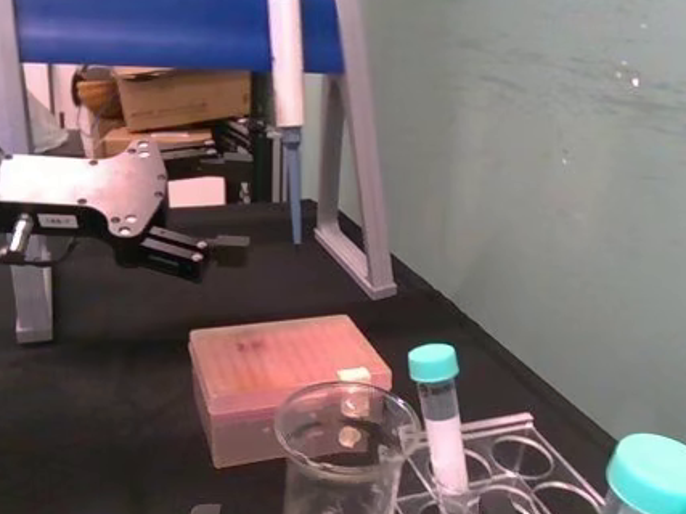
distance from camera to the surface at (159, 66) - 51.2 cm
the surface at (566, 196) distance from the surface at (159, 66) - 54.7 cm
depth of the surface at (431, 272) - 116.3 cm
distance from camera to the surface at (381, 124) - 127.3 cm
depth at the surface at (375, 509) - 18.4 cm
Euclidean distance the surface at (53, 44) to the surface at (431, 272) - 80.9 cm
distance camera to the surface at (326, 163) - 68.2 cm
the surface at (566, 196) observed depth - 83.5 cm
